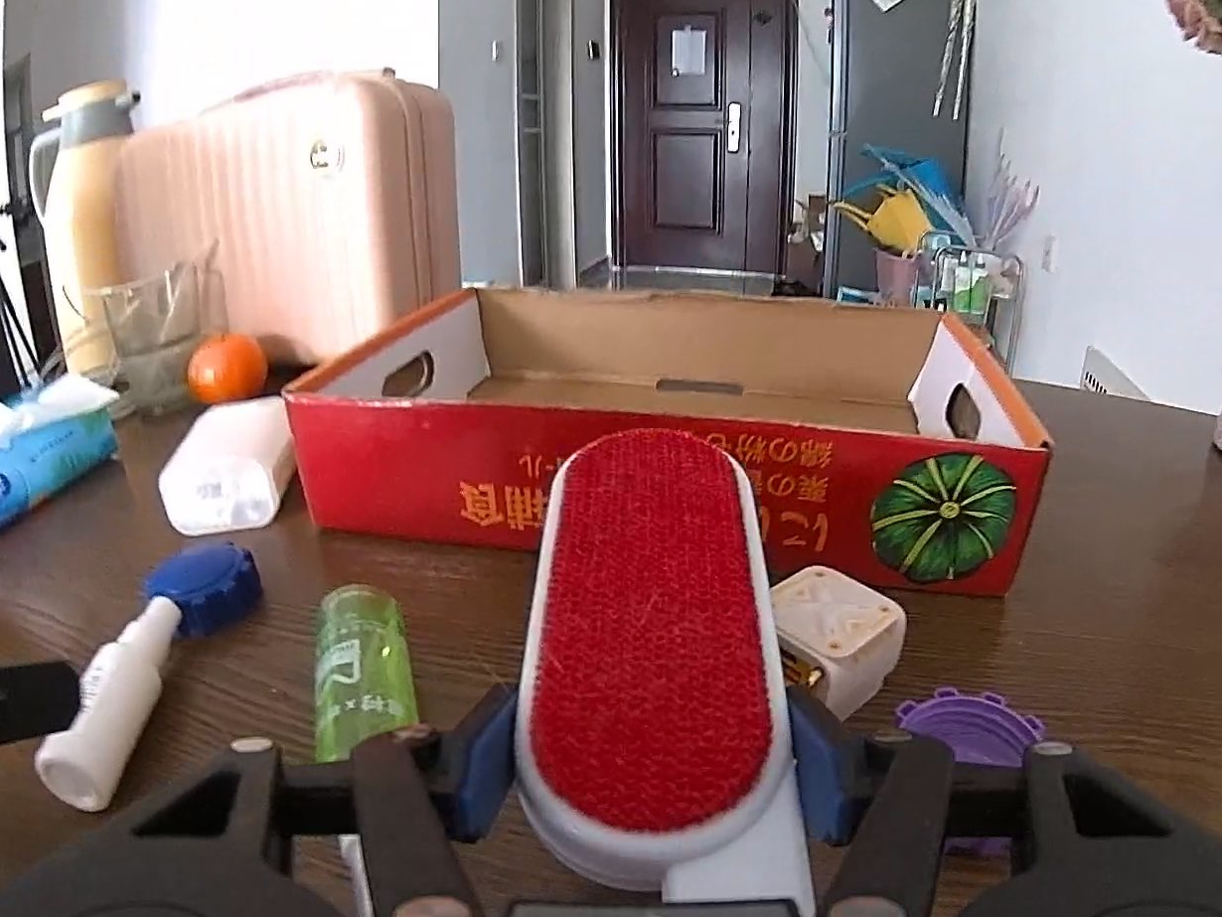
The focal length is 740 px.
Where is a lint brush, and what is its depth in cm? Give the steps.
Location: (652, 654)
Edge pixels: (519, 703), (780, 669)
Size in the image = √((780 - 519)² + (703 - 669)²) = 263 px
True size ≈ 4.7 cm
Distance from the camera = focal length × true size / size in the image = 740 × 4.7 / 263 = 13.2 cm
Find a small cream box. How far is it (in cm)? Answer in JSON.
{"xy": [840, 634], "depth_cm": 22.0}
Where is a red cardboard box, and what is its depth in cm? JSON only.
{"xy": [411, 474], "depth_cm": 30.6}
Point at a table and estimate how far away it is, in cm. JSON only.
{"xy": [1148, 654], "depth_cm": 25.3}
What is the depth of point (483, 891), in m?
0.169
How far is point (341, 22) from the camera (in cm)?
220.3
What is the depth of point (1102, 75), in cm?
111.3
